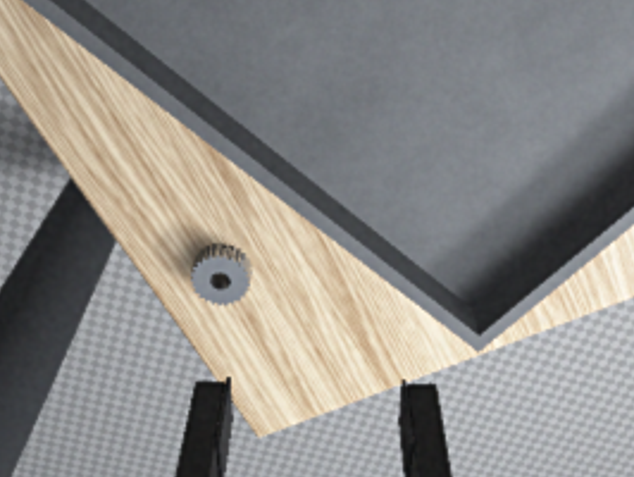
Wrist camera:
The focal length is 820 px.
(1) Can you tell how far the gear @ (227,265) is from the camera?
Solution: It's 43.5 centimetres away.
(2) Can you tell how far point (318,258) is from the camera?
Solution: It's 44.9 centimetres away.
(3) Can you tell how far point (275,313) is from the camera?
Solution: It's 46.7 centimetres away.
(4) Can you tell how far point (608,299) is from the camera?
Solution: It's 46.0 centimetres away.
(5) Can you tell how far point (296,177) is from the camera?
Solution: It's 41.1 centimetres away.
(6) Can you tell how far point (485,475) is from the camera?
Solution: It's 162.0 centimetres away.
